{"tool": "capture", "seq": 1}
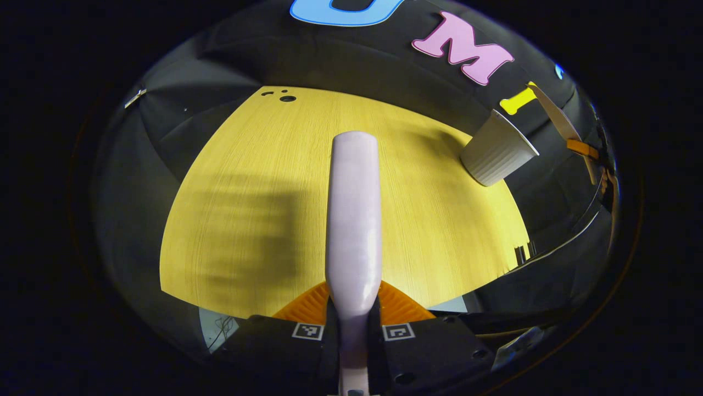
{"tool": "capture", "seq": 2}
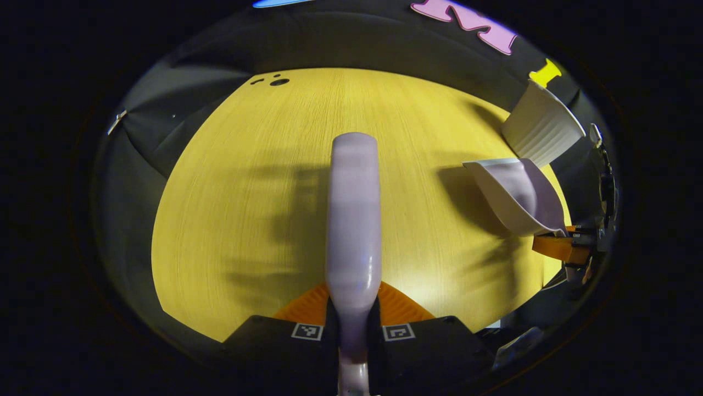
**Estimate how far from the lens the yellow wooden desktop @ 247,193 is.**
190 mm

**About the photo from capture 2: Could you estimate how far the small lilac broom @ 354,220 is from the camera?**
110 mm

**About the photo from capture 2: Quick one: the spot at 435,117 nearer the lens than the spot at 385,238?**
no

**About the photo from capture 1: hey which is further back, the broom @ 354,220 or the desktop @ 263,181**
the desktop

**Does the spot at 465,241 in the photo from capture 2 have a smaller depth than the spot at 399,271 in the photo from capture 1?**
yes

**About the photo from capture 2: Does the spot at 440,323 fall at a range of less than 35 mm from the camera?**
no

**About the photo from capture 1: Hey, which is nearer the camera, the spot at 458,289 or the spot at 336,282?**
the spot at 336,282

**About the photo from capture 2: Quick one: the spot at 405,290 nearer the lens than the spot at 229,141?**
yes

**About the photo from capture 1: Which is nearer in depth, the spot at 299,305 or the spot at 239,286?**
the spot at 299,305

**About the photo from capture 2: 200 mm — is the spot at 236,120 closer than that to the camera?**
no

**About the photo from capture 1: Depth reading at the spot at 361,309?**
89 mm

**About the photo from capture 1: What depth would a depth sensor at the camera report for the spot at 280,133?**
353 mm

